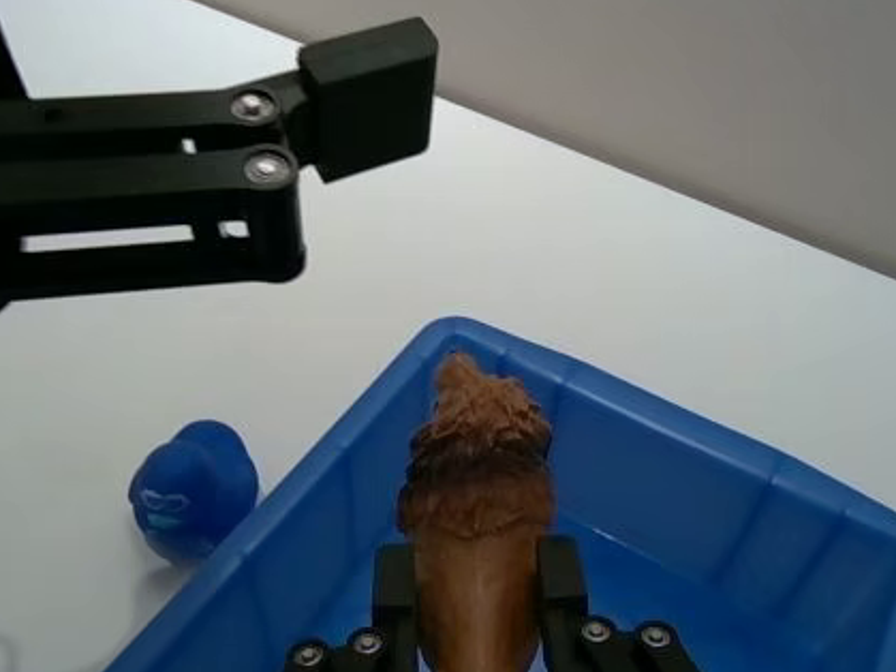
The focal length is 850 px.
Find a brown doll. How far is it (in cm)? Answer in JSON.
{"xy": [477, 501], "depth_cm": 15.4}
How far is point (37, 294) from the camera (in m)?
0.120
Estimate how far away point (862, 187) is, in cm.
44.2
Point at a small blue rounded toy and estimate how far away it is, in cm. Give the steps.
Position in the image: (191, 493)
Endpoints: (146, 537), (241, 441)
Size in the image = √((241 − 146)² + (537 − 441)²) = 135 px
Real size ≈ 4.7 cm
Distance = focal length × real size / size in the image = 850 × 4.7 / 135 = 29.6 cm
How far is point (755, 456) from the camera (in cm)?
26.9
